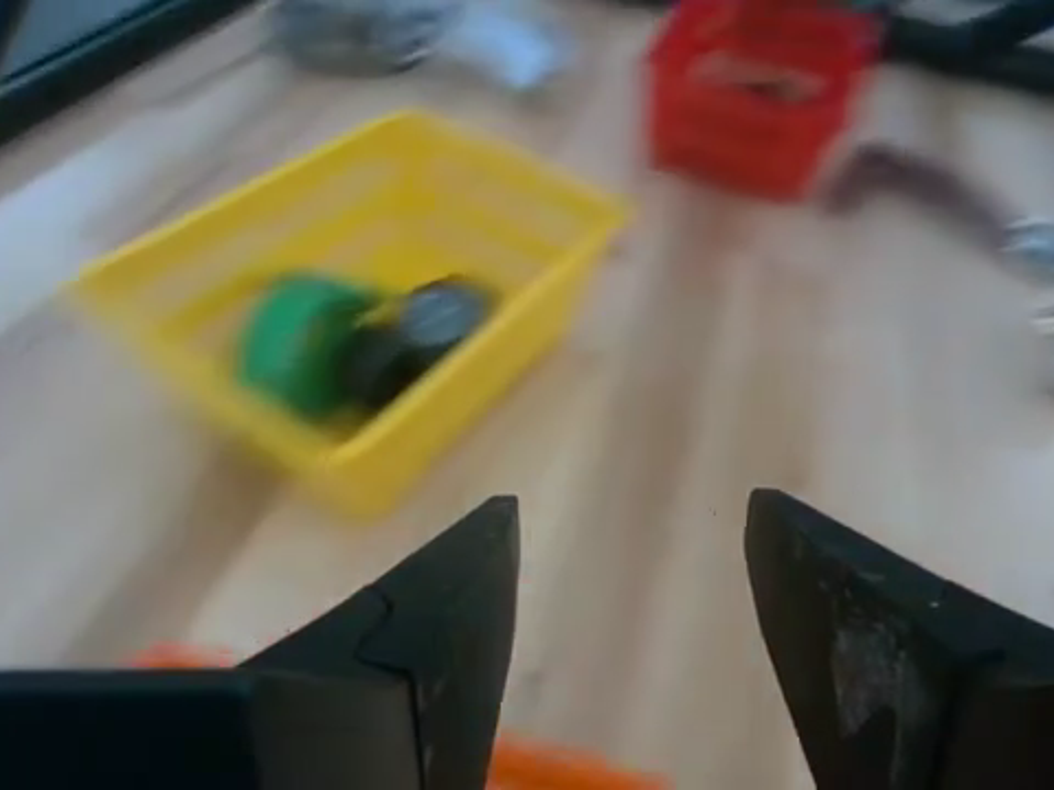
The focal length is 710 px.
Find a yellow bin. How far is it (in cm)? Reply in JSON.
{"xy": [411, 205], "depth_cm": 30.6}
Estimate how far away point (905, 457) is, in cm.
27.7
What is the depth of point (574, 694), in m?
0.202
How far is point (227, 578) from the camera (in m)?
0.212
